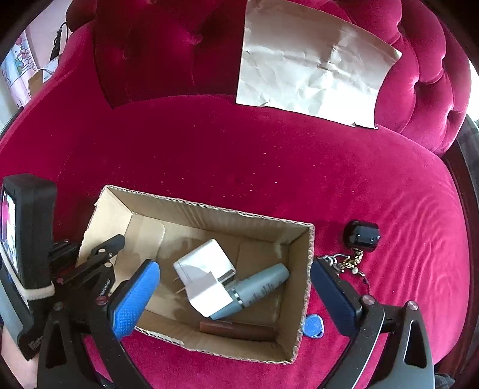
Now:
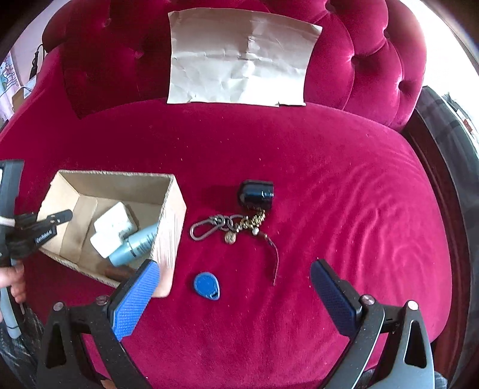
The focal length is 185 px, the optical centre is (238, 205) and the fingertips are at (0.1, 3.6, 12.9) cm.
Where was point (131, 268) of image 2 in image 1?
[236, 321]
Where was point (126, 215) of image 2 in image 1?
[226, 258]
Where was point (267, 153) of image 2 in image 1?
[357, 185]
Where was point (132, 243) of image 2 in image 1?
[242, 295]
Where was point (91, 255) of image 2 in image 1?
[165, 299]
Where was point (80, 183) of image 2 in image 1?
[139, 202]
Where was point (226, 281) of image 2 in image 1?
[329, 319]
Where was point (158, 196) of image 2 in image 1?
[269, 235]
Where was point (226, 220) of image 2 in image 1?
[333, 261]
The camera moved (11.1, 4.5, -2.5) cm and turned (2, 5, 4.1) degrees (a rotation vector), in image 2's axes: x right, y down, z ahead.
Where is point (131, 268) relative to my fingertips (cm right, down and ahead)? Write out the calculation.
In image 1: (236, 321)
Lens distortion: too large to triangulate
Depth: about 17.8 cm
Right of the camera: about -12.4 cm
Down from the camera: about 7.3 cm
Offset = (right, down, depth) - fingertips = (-12.4, 7.3, 17.8) - (0.1, 3.6, 12.9) = (-12.5, 3.7, 4.9) cm
Would closing now pinch that exact spot? no
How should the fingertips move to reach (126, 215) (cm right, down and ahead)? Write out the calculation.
In image 1: (226, 258)
Lens distortion: too large to triangulate
Depth: about 19.1 cm
Right of the camera: about -13.4 cm
Down from the camera: about 1.2 cm
Offset = (right, down, depth) - fingertips = (-13.4, 1.2, 19.1) - (0.1, 3.6, 12.9) = (-13.5, -2.4, 6.2) cm
Would closing now pinch that exact spot? no
